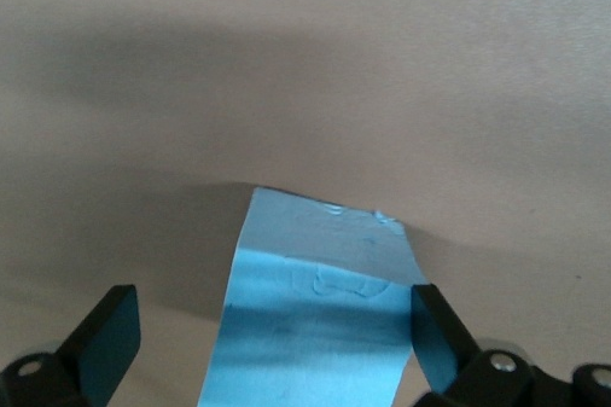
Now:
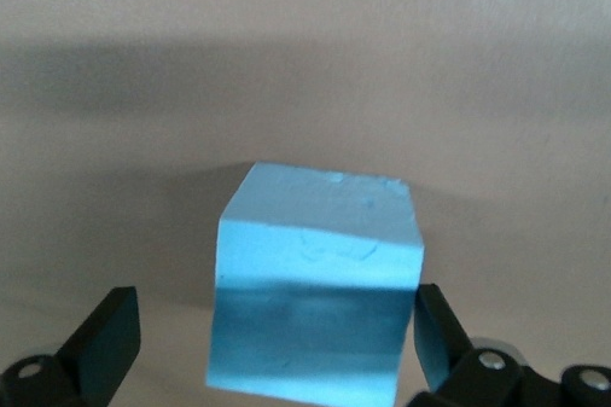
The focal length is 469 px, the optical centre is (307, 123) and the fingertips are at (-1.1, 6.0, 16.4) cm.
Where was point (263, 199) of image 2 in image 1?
[272, 229]
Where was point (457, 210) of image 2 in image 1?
[449, 252]
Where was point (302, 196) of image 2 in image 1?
[307, 227]
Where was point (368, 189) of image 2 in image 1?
[367, 224]
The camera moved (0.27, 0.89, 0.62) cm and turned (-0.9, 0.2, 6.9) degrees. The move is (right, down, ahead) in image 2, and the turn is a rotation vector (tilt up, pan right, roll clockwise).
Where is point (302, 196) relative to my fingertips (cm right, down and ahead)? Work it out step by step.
Match in image 1: (307, 227)
Lens distortion: small
Without the rotation = (307, 227) rotated by (0.9, -0.2, -6.9) degrees = (317, 219)
Shift in y = 219 - 196 = 23 px
Pixels from centre = 219 - 123 = 96 px
Depth = (focal length × move down - pixels from centre × move ahead) / shift = (469 × 0.89 - 96 × 0.62) / 23 = (417.41 - 59.52) / 23 = 357.89 / 23 = 15.6 cm
Right of the camera = (x - centre x) × depth / focal length = (302 - 307) × 15.6 / 469 = -0.2 cm
Down from the camera = (y - centre y) × depth / focal length = (196 - 123) × 15.6 / 469 = 2.4 cm
From the fingertips = (right, down, depth) - fingertips = (-0.2, 2.4, 15.6) - (-1.1, 6.0, 16.4) = (0.9, -3.6, -0.8) cm
Would the fingertips close on that exact spot? no
